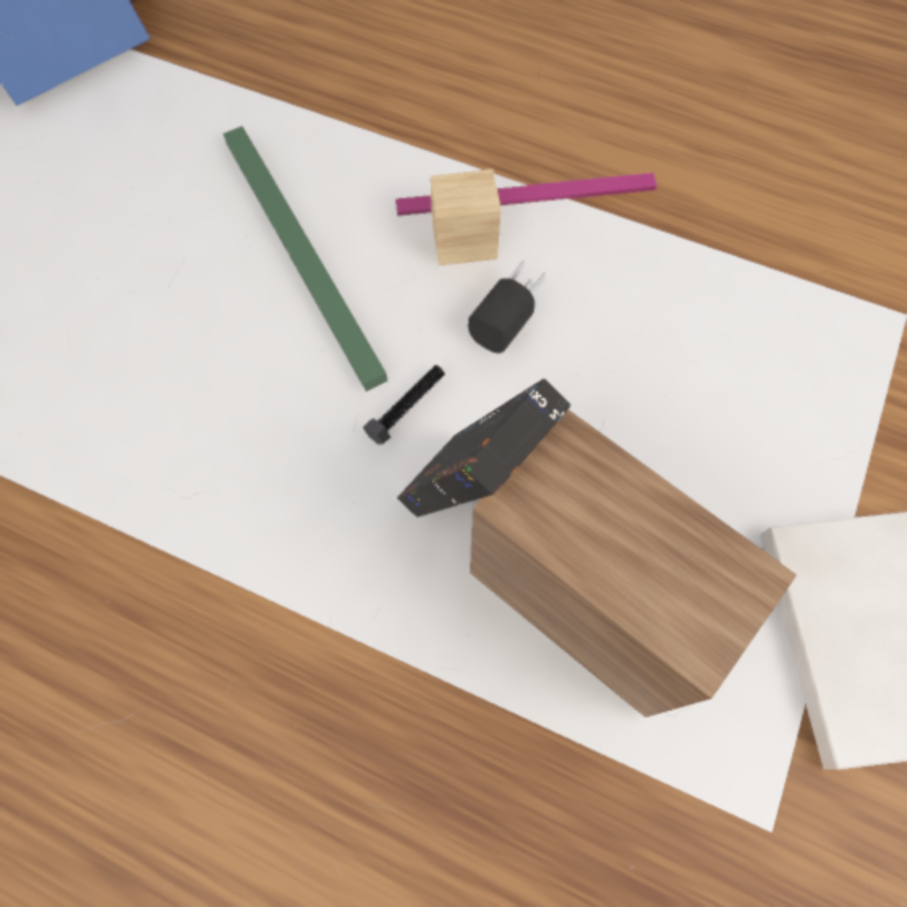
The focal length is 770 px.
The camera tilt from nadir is 22 deg.
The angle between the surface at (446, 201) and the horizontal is 0 deg.
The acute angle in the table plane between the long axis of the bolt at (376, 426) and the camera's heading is 43 deg.
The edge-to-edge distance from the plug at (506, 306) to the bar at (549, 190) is 2.1 inches.
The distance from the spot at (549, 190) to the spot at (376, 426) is 6.9 inches.
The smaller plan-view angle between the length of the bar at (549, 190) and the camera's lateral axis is 7 deg.
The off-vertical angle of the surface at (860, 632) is 90 deg.
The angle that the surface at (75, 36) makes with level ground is 55 deg.
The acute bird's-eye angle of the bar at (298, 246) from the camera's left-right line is 61 deg.
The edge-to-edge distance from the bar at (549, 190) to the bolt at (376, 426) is 3.9 inches.
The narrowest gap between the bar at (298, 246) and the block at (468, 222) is 2.2 inches.
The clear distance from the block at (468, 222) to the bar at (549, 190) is 0.3 inches.
